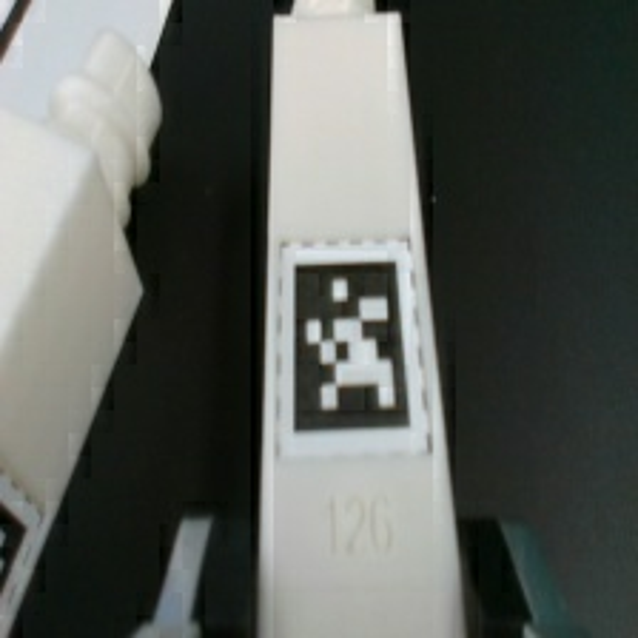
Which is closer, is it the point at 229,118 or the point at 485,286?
the point at 485,286

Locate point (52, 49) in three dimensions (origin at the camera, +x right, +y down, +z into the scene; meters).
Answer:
(-0.092, -0.050, 0.153)

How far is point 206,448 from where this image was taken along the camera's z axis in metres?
0.108

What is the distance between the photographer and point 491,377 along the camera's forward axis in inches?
4.47

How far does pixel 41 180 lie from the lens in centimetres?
9.4

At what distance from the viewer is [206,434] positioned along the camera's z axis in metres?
0.109

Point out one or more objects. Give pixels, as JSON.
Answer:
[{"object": "black-and-white fiducial tag", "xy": [348, 348]}, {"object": "leg", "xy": [346, 172]}]

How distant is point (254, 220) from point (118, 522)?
57mm

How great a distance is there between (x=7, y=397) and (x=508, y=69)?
147 millimetres

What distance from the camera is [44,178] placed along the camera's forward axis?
0.311ft

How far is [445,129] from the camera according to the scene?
0.141 meters

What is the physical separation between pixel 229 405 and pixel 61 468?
0.124ft

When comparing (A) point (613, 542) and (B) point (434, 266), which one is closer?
(A) point (613, 542)

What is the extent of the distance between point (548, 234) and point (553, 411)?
0.104ft

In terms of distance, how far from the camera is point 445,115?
0.143m

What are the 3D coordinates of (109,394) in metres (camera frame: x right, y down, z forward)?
(-0.053, 0.011, 0.113)

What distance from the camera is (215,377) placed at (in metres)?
0.114

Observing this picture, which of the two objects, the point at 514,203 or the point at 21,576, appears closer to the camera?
the point at 21,576
